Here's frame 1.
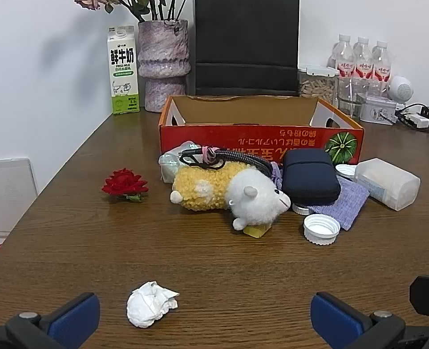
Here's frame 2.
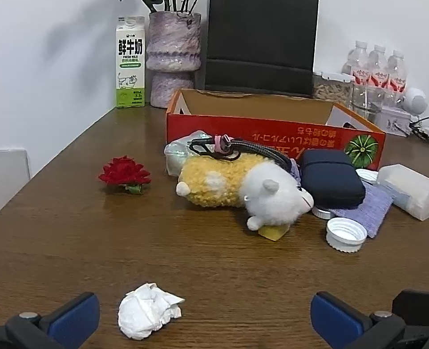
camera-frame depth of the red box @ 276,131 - 463 mm.
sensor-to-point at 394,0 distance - 776 mm.
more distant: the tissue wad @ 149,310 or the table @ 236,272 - The table.
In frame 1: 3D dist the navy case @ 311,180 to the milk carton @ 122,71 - 621 mm.
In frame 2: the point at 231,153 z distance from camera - 356 mm.
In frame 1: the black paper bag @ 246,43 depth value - 789 mm.
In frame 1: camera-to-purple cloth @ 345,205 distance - 402 mm.
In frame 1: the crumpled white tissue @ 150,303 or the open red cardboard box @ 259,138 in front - The crumpled white tissue.
